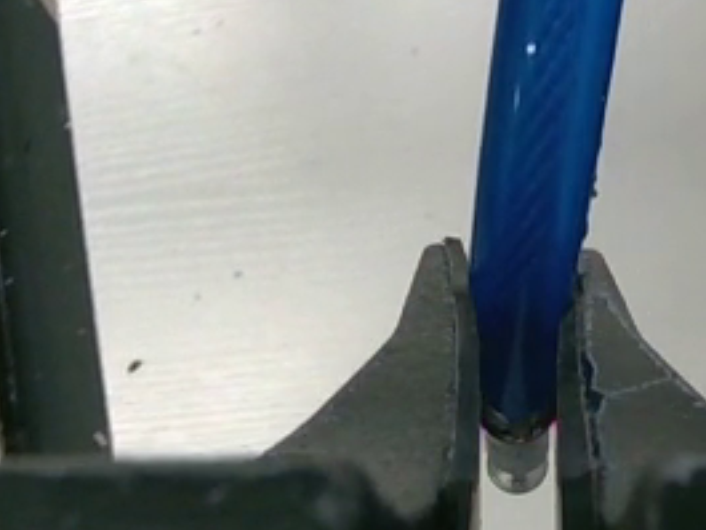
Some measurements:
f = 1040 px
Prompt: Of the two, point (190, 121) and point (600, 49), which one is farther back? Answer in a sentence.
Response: Point (190, 121) is deeper.

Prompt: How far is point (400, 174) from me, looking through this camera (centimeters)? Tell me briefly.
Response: About 45.7 centimeters from the camera.

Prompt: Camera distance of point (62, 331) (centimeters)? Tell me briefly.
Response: 48.7 centimeters or so.

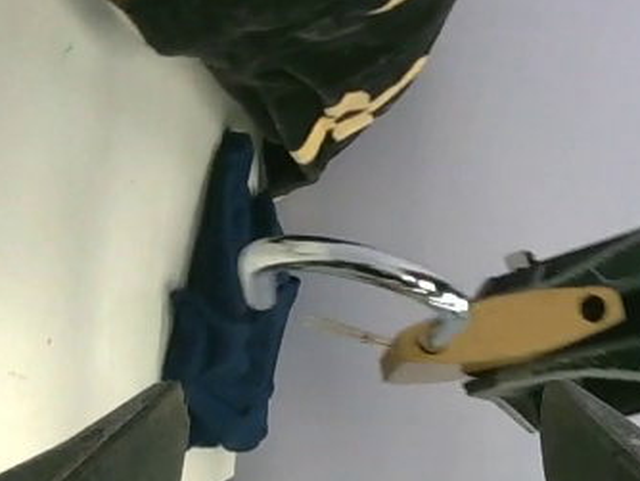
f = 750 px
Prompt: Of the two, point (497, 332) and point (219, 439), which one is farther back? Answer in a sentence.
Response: Point (219, 439) is deeper.

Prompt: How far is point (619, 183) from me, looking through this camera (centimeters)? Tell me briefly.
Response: About 77.8 centimeters from the camera.

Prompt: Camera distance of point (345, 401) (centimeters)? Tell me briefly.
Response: 81.6 centimeters or so.

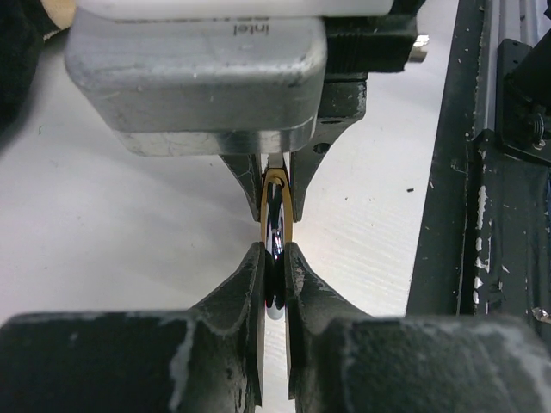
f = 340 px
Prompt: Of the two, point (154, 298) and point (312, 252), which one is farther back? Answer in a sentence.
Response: Point (312, 252) is deeper.

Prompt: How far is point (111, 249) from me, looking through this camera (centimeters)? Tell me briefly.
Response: About 22.2 centimeters from the camera.

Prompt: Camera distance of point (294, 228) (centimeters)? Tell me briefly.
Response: 24.9 centimeters or so.

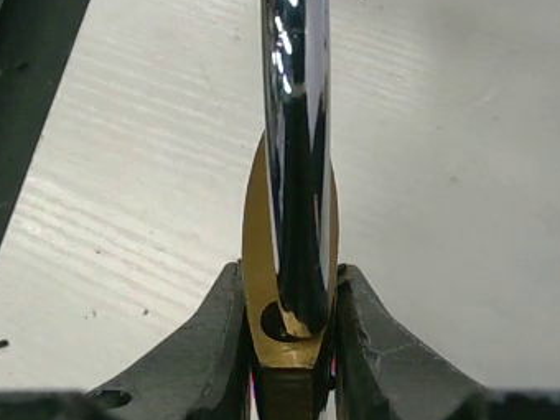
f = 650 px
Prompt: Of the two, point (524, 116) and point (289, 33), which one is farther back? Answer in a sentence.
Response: Point (524, 116) is deeper.

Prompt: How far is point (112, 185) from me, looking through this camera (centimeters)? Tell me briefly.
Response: About 24.4 centimeters from the camera.

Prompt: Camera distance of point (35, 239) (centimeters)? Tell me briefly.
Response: 24.8 centimeters or so.

